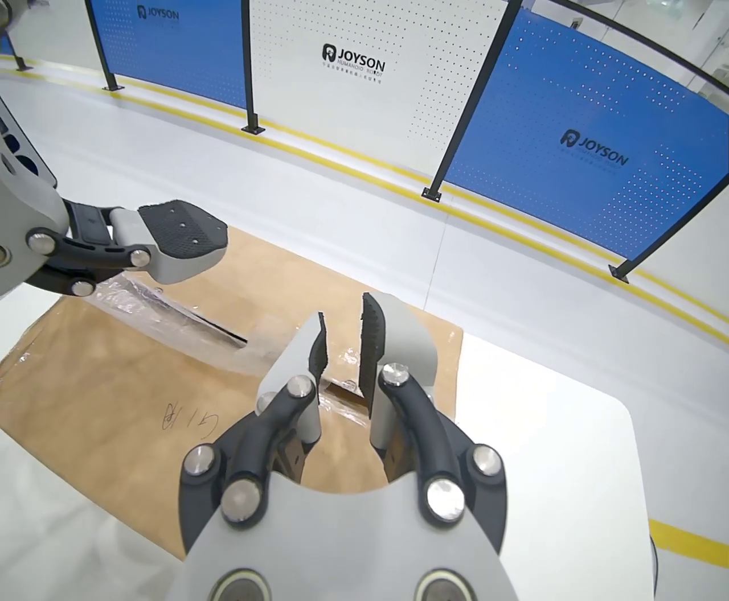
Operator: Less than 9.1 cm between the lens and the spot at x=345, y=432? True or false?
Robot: False
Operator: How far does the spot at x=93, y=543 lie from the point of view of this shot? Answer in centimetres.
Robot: Depth: 24.7 cm.
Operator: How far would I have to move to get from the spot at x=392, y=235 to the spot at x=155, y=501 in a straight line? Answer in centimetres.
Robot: They're about 155.6 cm apart.
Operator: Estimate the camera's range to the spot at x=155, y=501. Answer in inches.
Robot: Depth: 6.2 in.
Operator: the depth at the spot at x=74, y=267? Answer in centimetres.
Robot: Approximately 11.9 cm.
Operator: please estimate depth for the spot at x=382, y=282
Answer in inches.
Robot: I'd say 53.3 in.
